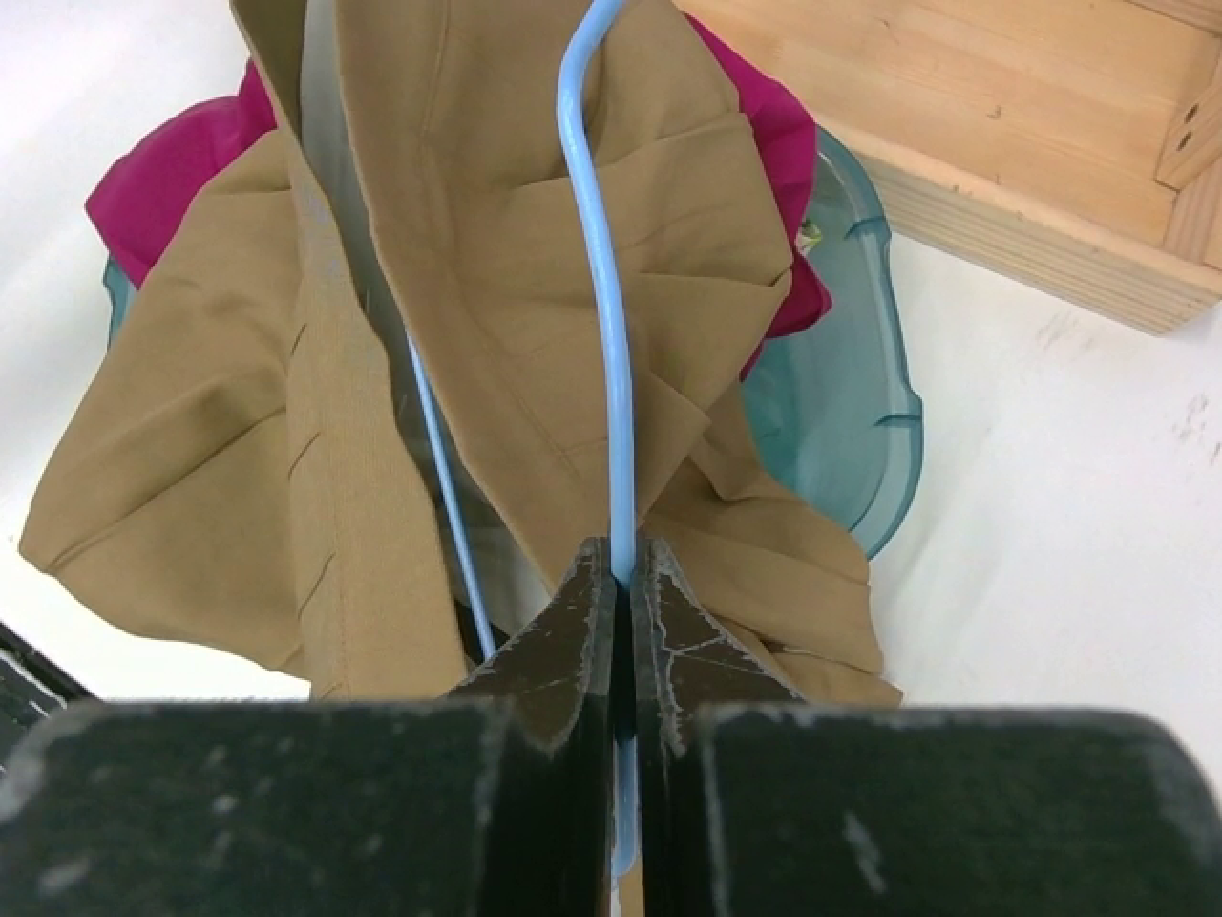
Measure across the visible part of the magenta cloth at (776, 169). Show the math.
Actual size ≈ 12.4 cm
Edges: (751, 66), (814, 324)
Apparent size = √((814 - 751)² + (324 - 66)²) = 266 px
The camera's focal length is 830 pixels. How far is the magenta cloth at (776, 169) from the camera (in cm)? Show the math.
Depth = focal length · actual size / apparent size = 830 · 12.4 / 266 = 38.7 cm
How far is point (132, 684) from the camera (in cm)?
41.0
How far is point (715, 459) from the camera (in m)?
0.380
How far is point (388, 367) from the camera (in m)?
0.238
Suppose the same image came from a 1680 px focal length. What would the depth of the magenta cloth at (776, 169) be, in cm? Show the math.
Depth = focal length · actual size / apparent size = 1680 · 12.4 / 266 = 78.3 cm
